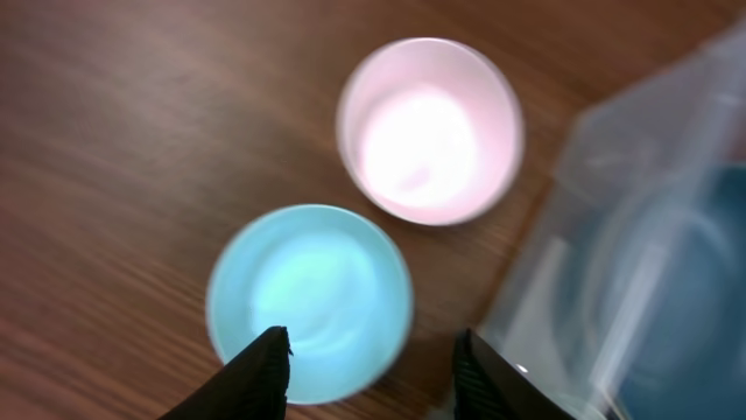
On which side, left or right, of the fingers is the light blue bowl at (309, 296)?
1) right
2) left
2
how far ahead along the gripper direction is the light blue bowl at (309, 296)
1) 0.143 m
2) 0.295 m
1
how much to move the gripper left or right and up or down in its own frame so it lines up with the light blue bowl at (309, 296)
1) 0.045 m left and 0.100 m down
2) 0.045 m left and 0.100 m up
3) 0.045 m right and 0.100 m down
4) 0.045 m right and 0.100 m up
1
